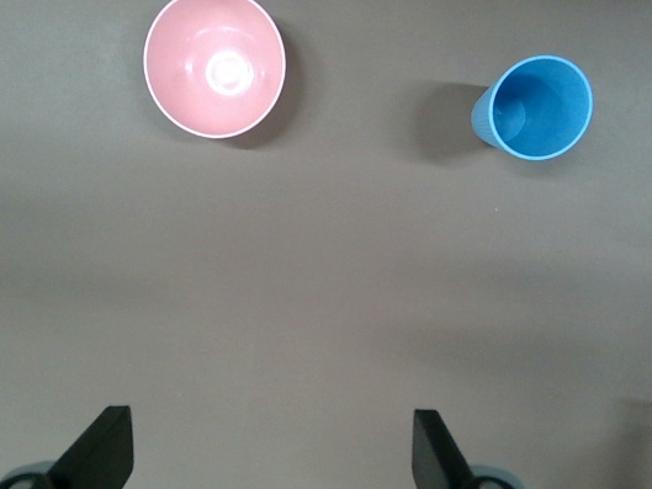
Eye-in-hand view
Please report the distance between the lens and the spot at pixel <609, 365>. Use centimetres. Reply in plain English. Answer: The range from the camera to the spot at pixel <609, 365> is 54.2 centimetres.
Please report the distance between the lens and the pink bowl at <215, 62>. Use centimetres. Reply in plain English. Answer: The range from the camera to the pink bowl at <215, 62> is 49.2 centimetres.
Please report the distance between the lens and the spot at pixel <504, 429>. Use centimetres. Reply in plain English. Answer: The range from the camera to the spot at pixel <504, 429> is 56.1 centimetres.
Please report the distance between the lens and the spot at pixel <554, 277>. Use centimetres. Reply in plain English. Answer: The range from the camera to the spot at pixel <554, 277> is 52.6 centimetres.
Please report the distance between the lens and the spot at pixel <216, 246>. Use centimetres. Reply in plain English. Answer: The range from the camera to the spot at pixel <216, 246> is 53.1 centimetres.
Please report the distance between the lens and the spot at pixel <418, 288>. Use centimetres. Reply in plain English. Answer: The range from the camera to the spot at pixel <418, 288> is 53.3 centimetres.
